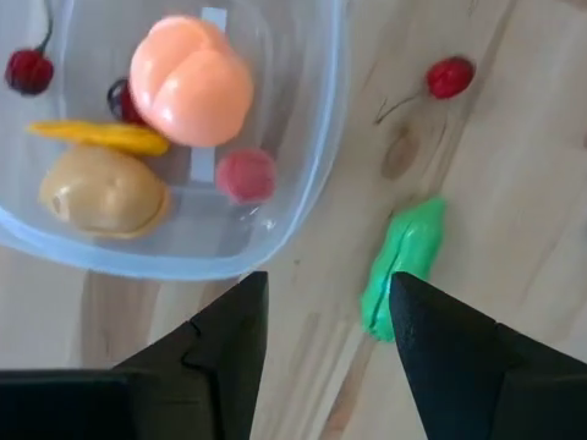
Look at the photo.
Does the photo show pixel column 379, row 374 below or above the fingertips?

below

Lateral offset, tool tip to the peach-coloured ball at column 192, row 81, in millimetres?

53mm left

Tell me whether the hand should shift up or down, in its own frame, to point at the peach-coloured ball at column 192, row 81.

up

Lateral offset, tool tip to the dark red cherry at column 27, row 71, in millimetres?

139mm left

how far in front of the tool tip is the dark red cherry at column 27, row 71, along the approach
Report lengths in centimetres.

10.0cm

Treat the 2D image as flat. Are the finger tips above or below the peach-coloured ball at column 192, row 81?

below

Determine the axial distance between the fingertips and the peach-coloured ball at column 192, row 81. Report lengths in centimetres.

6.9cm

